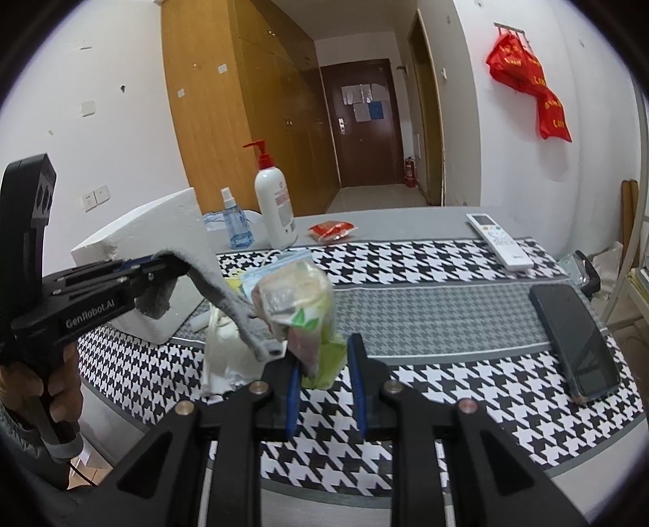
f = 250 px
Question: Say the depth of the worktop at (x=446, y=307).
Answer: ~25 centimetres

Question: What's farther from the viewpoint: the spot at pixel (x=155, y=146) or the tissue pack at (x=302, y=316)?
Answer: The spot at pixel (x=155, y=146)

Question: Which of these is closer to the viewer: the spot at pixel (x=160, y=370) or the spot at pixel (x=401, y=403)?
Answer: The spot at pixel (x=401, y=403)

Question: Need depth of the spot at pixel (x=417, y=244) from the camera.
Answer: ~38 centimetres

